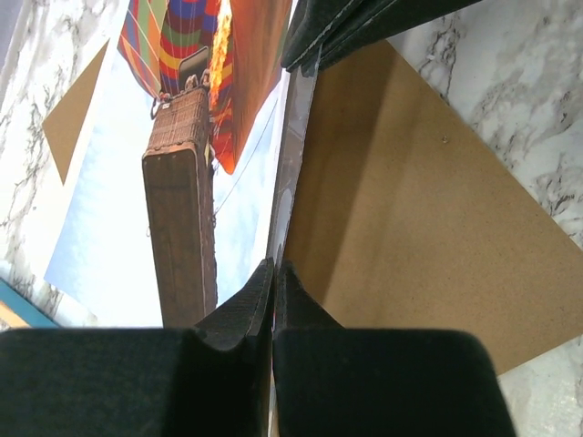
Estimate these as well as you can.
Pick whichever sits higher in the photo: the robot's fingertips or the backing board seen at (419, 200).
The backing board seen at (419, 200)
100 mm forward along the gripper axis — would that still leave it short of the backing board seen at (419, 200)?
No
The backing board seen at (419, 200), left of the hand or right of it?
right
